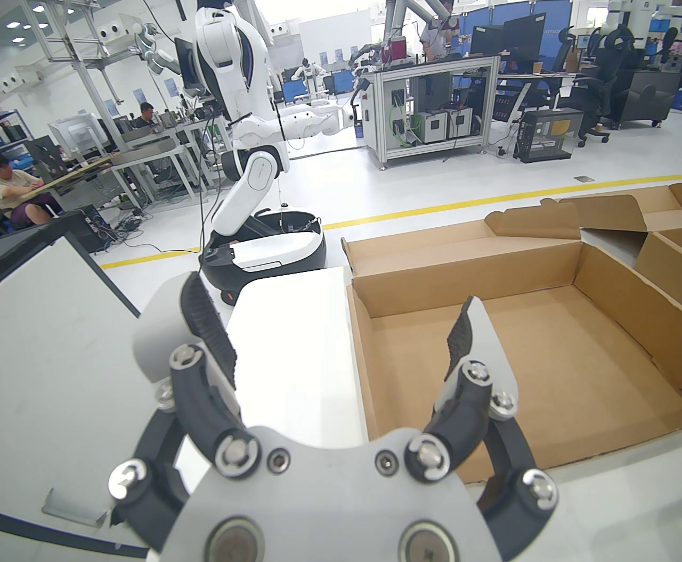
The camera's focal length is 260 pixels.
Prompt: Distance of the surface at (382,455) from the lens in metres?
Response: 0.06

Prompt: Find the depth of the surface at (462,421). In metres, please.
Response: 0.07

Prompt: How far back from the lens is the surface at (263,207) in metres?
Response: 2.49

